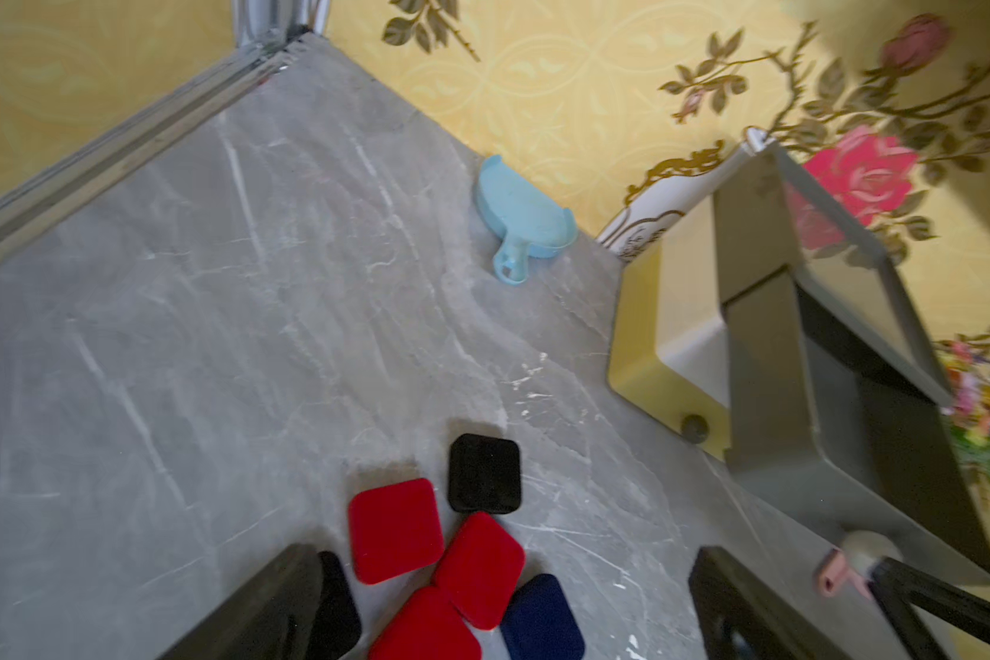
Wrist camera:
What distance along the pointing axis separates the jaws from the red box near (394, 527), in inches? Tell me briefly.
4.9 inches more.
left or right of the jaws: the red box
Tell me briefly.
From what I can see, left.
